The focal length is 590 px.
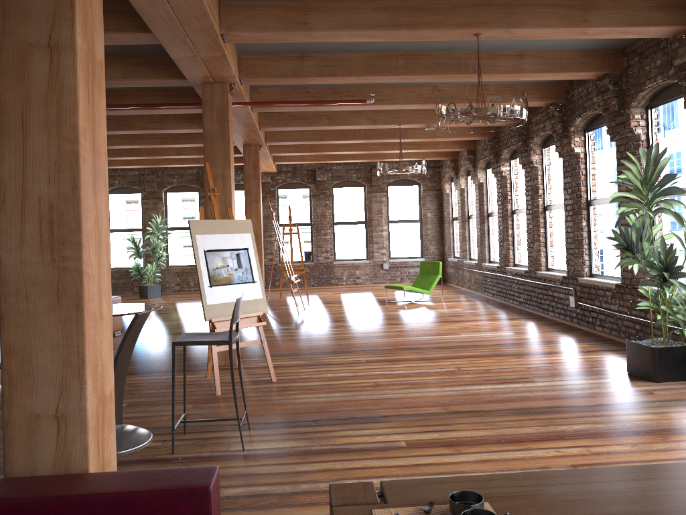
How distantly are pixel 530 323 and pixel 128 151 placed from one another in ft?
27.8

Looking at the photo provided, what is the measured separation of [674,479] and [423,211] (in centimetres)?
1421

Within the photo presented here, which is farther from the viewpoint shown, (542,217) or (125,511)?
(542,217)

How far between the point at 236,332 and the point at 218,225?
1759 millimetres

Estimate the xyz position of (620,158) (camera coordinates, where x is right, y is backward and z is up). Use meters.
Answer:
(3.26, -6.96, 0.84)

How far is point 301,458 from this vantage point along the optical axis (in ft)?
12.1

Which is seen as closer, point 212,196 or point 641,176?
point 641,176

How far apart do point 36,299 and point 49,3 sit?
3.38ft

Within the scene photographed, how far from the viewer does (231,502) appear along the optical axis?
3.09m

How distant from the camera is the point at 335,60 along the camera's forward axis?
656cm

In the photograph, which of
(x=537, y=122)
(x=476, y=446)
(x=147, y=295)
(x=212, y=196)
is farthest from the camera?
(x=147, y=295)

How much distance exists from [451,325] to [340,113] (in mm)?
3733

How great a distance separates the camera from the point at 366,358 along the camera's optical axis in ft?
21.6

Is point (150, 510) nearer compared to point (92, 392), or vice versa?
point (150, 510)

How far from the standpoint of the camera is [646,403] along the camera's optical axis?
4.57 m

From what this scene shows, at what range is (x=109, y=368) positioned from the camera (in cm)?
230

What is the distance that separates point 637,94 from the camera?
6484 millimetres

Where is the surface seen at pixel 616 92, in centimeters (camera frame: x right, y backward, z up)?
(313, -678, 156)

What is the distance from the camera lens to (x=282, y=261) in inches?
541

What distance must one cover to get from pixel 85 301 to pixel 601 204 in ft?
23.4

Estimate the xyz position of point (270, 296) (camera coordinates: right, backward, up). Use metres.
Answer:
(-1.71, -14.07, -1.56)

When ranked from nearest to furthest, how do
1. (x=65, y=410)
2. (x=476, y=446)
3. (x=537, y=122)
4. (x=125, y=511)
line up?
(x=125, y=511), (x=65, y=410), (x=476, y=446), (x=537, y=122)

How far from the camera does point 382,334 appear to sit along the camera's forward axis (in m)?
8.09
